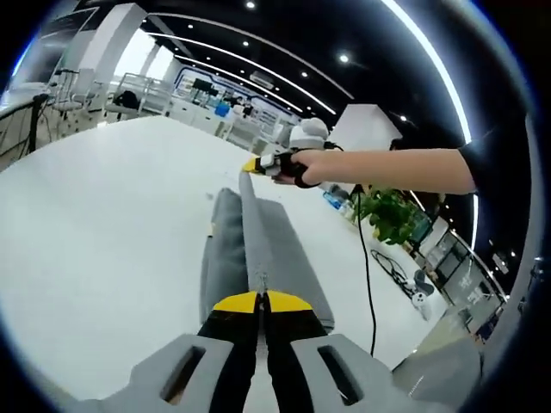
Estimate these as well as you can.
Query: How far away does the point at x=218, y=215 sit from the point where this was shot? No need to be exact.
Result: 34 cm
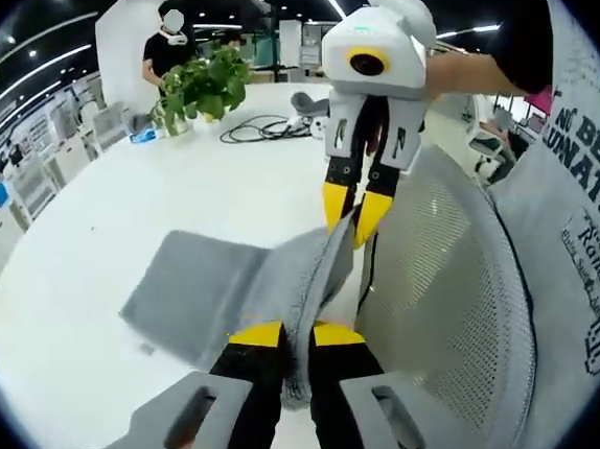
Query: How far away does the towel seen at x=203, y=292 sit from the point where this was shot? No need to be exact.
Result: 27 cm
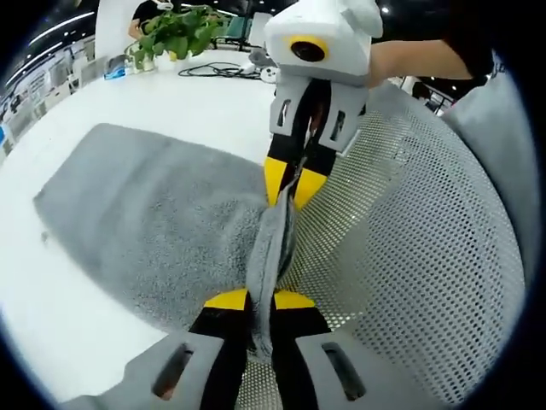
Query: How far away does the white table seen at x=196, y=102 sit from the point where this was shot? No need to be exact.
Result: 30 cm
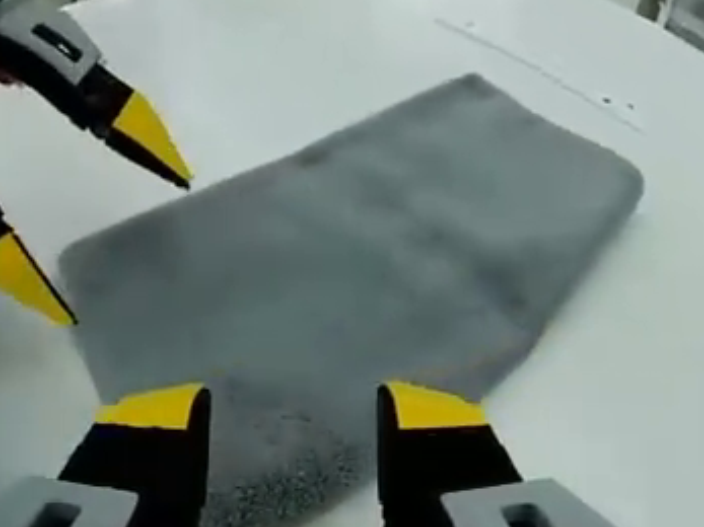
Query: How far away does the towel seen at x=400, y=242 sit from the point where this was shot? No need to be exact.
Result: 25 cm
